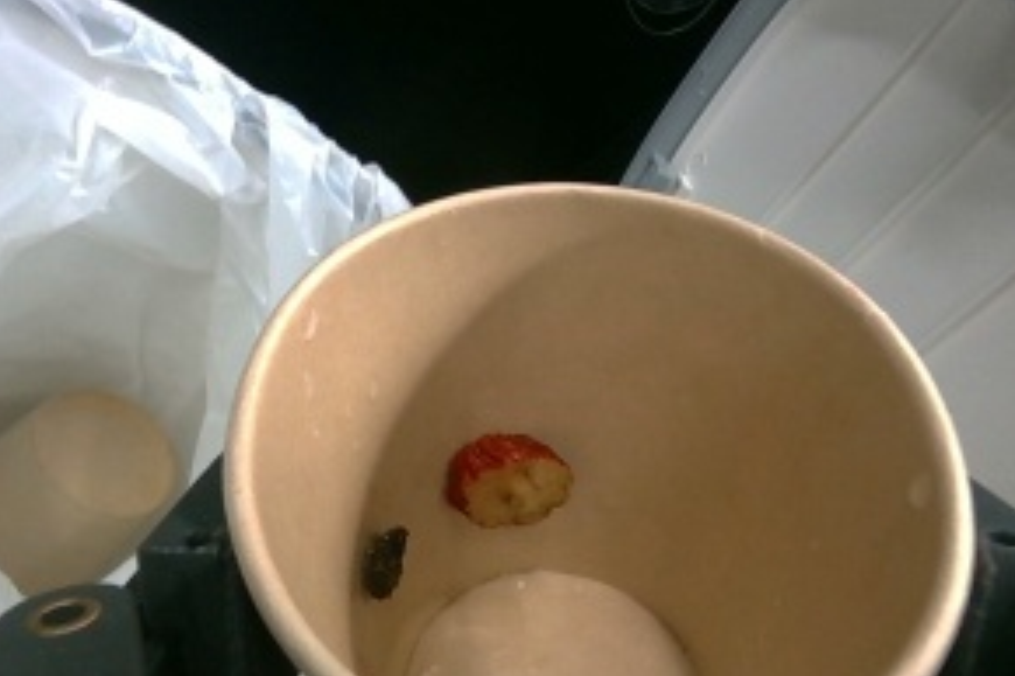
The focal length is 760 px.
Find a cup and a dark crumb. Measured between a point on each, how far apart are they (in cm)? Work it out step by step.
Cup: pixel (589, 316), depth ~ 11.1 cm
Dark crumb: pixel (383, 551), depth ~ 11.9 cm
Difference across the image ~ 4.7 cm
Depth difference = 11.9 - 11.1 = 0.8 cm
Straight-line distance = sqrt(difference across the image**2 + depth difference**2) = sqrt(4.7**2 + 0.8**2) = 4.8 cm
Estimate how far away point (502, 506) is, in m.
0.138
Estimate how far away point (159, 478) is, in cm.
29.2
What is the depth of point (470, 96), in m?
1.514
